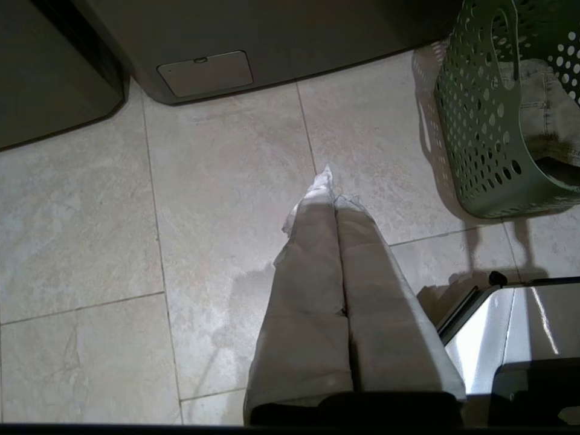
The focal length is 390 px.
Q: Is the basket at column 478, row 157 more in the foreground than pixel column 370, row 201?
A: Yes.
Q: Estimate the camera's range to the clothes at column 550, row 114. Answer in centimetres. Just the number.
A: 64
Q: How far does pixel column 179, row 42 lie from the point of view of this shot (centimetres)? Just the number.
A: 61
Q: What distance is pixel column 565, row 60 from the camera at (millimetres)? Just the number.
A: 671
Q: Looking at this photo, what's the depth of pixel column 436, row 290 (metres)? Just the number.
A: 0.69
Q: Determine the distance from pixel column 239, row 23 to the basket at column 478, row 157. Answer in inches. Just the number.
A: 16
